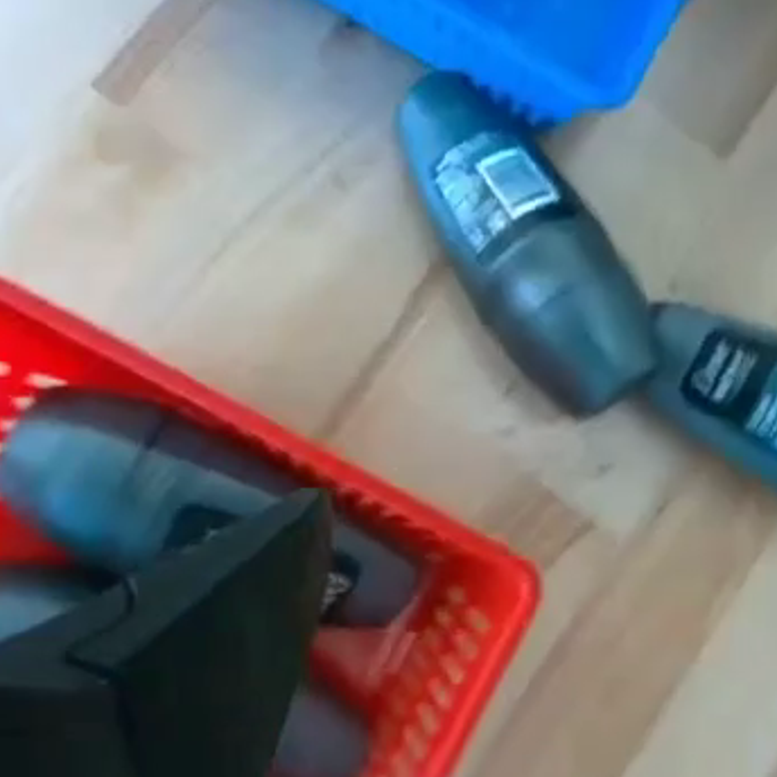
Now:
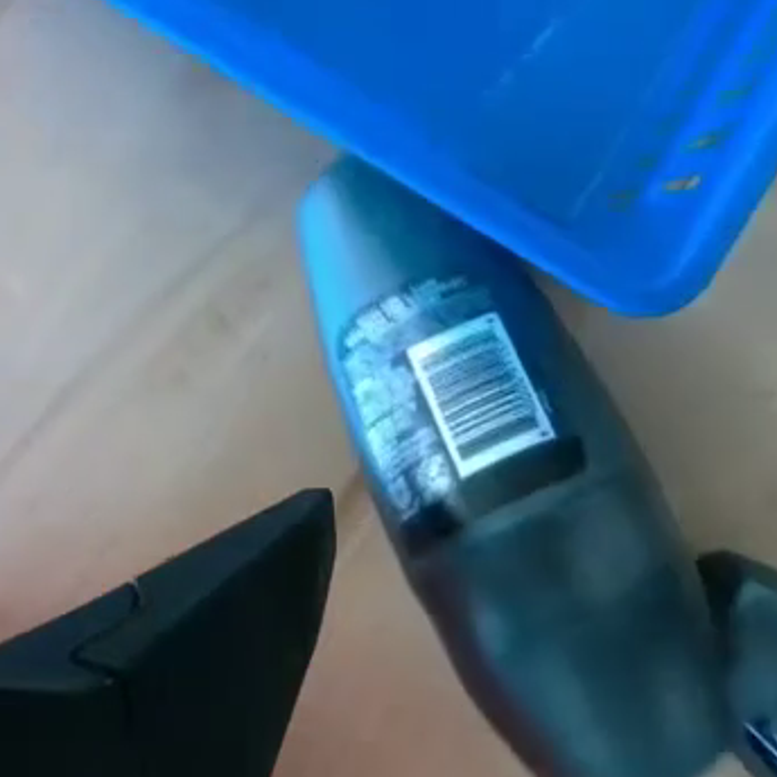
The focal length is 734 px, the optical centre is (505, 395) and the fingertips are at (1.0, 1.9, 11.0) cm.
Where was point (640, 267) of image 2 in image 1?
[595, 73]
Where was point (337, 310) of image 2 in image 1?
[426, 156]
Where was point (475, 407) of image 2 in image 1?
[516, 186]
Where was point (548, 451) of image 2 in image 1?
[554, 206]
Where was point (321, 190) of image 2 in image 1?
[411, 97]
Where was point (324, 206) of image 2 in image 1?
[413, 105]
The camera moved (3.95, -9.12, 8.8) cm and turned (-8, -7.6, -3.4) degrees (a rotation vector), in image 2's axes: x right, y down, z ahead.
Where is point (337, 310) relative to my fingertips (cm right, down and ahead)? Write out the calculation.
Same point in image 1: (426, 156)
Lens distortion: small
Corrected for the turn = (426, 156) rotated by (8, 7.6, 3.4) degrees = (540, 36)
Disparity in y = 36 - 310 = -274 px
Pixels from centre = 36 - 395 = -359 px
Depth = (focal length · move down - pixels from centre · move ahead) / disparity = (734 · (-9.12) - (-359) · 8.8) / (-274) = (-6694.08 - (-3159.2)) / (-274) = -3534.88 / (-274) = 12.9 cm
Right of the camera = (x - centre x) · depth / focal length = (337 - 505) · 12.9 / 734 = -3.0 cm
Down from the camera = (y - centre y) · depth / focal length = (310 - 395) · 12.9 / 734 = -1.5 cm
From the fingertips = (right, down, depth) - fingertips = (-3.0, -1.5, 12.9) - (1.0, 1.9, 11.0) = (-4.0, -3.4, 1.9) cm
If I closed now, would that point be between the fingertips? no
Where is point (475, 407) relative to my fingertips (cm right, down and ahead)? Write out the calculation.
Same point in image 1: (516, 186)
Lens distortion: small
Corrected for the turn = (516, 186) rotated by (8, 7.6, 3.4) degrees = (634, 70)
Disparity in y = 70 - 407 = -337 px
Pixels from centre = 70 - 395 = -325 px
Depth = (focal length · move down - pixels from centre · move ahead) / disparity = (734 · (-9.12) - (-325) · 8.8) / (-337) = (-6694.08 - (-2860)) / (-337) = -3834.08 / (-337) = 11.4 cm
Right of the camera = (x - centre x) · depth / focal length = (475 - 505) · 11.4 / 734 = -0.5 cm
Down from the camera = (y - centre y) · depth / focal length = (407 - 395) · 11.4 / 734 = 0.2 cm
From the fingertips = (right, down, depth) - fingertips = (-0.5, 0.2, 11.4) - (1.0, 1.9, 11.0) = (-1.5, -1.7, 0.4) cm
If I closed now, would that point be between the fingertips? maybe
